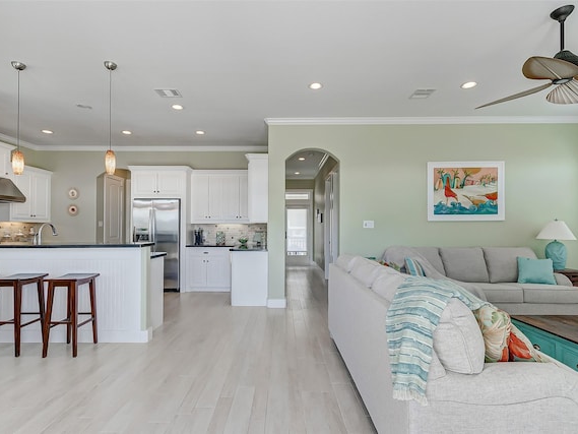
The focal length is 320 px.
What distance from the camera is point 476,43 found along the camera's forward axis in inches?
111

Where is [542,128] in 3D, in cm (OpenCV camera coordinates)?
(377, -131, 484)

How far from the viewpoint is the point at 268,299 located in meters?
4.84

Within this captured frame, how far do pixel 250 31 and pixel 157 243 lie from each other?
14.9 feet

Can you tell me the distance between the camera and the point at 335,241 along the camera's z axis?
21.4 ft

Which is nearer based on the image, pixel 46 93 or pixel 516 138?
pixel 46 93

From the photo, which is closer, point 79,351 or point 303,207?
point 79,351

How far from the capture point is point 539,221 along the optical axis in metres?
4.83

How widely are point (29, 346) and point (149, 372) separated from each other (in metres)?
1.60

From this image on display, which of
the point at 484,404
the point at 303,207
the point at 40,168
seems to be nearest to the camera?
the point at 484,404

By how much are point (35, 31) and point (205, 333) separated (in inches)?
128

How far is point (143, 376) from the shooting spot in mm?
2572

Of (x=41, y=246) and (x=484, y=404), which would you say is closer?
(x=484, y=404)

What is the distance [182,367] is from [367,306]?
70.7 inches

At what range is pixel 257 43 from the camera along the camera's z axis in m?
2.74

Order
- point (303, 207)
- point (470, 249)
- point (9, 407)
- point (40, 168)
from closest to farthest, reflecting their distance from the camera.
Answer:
point (9, 407) → point (470, 249) → point (40, 168) → point (303, 207)

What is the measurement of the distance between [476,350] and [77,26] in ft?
11.2

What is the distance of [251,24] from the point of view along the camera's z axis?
98.2 inches

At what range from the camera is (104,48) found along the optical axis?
9.16ft

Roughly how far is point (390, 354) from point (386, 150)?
3.91 meters

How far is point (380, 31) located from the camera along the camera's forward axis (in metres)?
2.60

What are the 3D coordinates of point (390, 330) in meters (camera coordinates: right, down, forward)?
(0.46, 0.52, 1.45)

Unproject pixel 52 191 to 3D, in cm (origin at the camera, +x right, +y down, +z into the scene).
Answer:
(-472, -50, 620)
